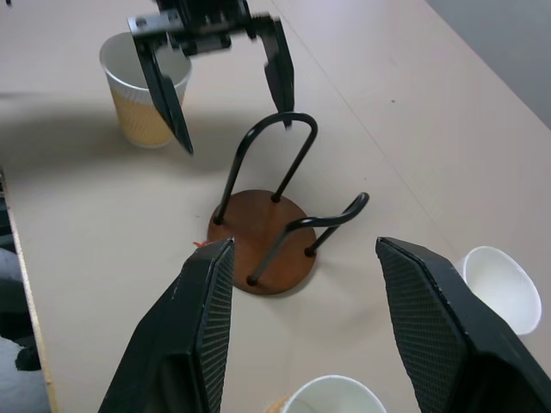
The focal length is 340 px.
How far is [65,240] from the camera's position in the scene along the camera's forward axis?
11.31 inches

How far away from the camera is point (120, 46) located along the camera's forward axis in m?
0.297

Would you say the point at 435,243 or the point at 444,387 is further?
the point at 435,243

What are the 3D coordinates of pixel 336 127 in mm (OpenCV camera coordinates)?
(86, -103, 449)

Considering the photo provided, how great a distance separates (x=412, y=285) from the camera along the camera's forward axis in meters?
0.079

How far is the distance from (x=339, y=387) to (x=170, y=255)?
176 mm

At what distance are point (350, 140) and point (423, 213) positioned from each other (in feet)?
0.422

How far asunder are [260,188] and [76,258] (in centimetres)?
18.2

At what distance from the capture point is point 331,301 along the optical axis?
32.6 centimetres

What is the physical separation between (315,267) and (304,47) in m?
0.351

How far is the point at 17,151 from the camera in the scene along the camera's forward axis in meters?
0.313

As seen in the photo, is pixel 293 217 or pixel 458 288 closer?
pixel 458 288

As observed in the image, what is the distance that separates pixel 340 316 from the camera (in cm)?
32.2

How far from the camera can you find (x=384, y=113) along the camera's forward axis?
493 millimetres

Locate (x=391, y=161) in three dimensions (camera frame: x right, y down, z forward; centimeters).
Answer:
(15.8, -5.9, 44.8)

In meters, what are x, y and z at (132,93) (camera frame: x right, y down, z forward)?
(-0.114, -0.093, 0.279)

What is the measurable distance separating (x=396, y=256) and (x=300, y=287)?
0.241 metres

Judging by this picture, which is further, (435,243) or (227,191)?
(435,243)

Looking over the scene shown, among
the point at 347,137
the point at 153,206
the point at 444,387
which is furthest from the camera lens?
the point at 347,137

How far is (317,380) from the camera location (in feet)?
0.646

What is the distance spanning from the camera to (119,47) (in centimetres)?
29.7

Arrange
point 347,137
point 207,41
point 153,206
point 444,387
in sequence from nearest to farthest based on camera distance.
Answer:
point 444,387, point 207,41, point 153,206, point 347,137

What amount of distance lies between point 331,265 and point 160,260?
0.537 ft
